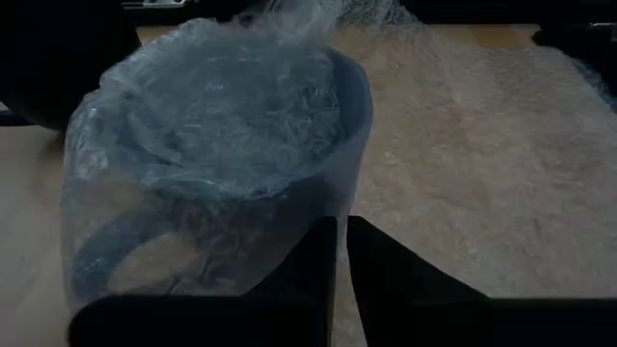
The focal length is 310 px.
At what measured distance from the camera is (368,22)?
0.355 metres

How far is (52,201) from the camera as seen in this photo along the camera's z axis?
209 mm

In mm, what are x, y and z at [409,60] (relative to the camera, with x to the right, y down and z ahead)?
(96, -113, 303)

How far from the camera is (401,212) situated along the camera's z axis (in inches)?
7.55

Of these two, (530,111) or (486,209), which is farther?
(530,111)

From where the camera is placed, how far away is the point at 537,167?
0.695ft

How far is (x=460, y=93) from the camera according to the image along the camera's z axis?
0.267 m

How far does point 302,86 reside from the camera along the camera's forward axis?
0.431ft

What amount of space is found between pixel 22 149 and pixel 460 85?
0.365 m

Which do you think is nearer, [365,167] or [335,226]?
[335,226]

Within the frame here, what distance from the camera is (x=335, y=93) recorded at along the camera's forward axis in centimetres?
13.1

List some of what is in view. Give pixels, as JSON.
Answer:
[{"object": "mug", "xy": [222, 173]}]

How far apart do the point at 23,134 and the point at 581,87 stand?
473 mm

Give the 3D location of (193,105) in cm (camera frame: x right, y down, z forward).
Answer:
(-4.7, -2.8, 12.4)

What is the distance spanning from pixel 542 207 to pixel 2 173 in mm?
373

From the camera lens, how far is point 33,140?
9.84 inches

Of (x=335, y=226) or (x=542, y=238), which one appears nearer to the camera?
(x=335, y=226)

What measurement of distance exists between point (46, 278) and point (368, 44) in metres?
0.322
